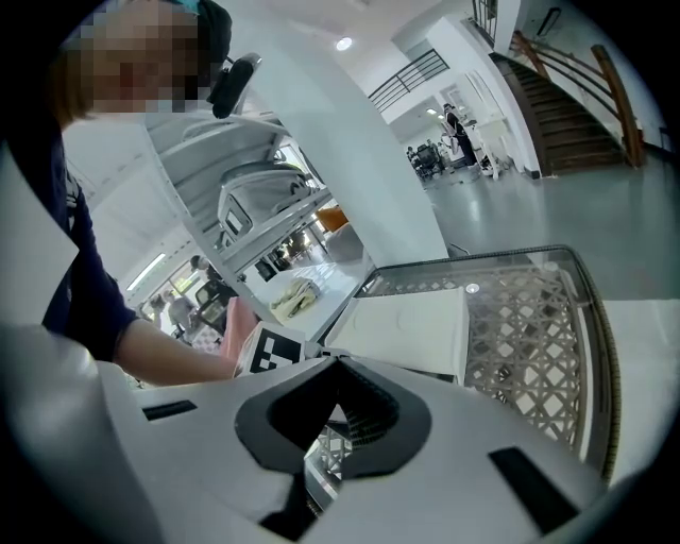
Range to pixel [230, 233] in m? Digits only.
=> 0.627
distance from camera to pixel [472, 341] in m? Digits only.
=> 0.221
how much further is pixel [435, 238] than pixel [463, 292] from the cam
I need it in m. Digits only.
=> 0.367
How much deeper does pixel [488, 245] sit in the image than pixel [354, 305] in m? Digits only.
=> 0.462
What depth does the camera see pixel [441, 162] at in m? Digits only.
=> 3.553
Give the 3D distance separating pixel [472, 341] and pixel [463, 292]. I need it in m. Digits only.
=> 0.093
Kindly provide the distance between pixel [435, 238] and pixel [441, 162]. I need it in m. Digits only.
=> 4.894
